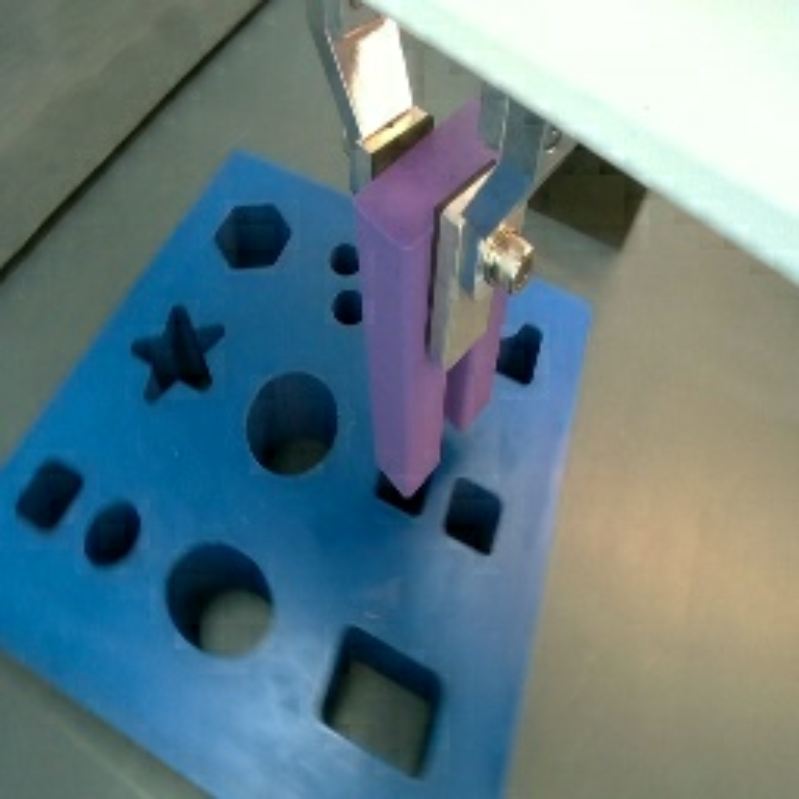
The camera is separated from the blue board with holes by 20.5 centimetres.
